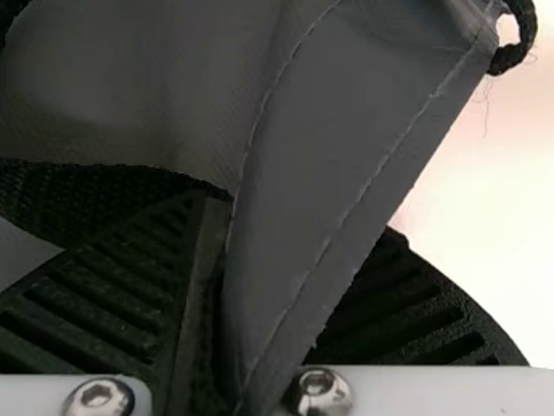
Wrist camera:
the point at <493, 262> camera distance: 0.435 meters.
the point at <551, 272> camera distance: 0.455 meters.
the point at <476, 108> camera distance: 0.458 meters.
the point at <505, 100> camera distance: 0.469 meters.
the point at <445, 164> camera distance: 0.436 meters.
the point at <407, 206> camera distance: 0.417 meters.
